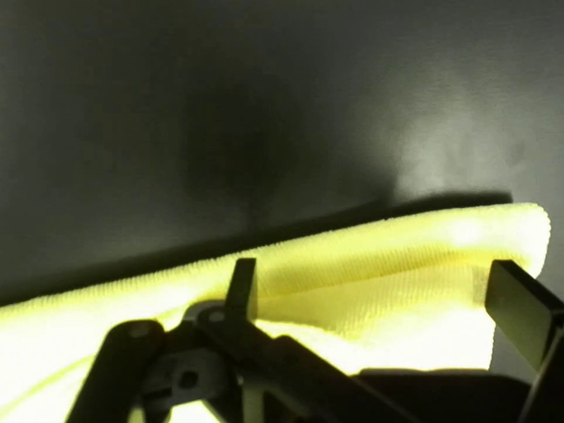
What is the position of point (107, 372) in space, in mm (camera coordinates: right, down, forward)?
(-37, 34, 93)

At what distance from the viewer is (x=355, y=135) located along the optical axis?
0.550 feet

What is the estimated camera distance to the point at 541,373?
0.284 ft

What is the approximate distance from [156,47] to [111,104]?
25mm

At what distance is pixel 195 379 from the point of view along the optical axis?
115mm

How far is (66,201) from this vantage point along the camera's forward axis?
0.162 m

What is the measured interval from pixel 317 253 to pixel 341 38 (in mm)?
81

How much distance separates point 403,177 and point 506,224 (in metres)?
0.045

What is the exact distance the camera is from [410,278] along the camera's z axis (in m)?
0.171

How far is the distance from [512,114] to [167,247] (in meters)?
0.149

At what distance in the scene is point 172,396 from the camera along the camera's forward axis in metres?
0.113

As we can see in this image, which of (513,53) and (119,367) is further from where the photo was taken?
(513,53)

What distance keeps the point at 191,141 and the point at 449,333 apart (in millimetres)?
131

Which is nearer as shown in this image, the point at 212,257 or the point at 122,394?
the point at 122,394

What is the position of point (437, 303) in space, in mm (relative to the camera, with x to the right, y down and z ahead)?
(62, 37, 171)

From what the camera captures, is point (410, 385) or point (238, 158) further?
point (238, 158)

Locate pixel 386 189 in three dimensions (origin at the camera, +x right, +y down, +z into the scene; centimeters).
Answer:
(4.3, -0.9, 17.7)

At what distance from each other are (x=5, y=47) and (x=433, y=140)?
0.511 feet

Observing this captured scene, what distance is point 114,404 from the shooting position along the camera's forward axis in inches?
3.32

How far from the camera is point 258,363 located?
0.090m

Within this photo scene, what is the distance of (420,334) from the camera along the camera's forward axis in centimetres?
17.4
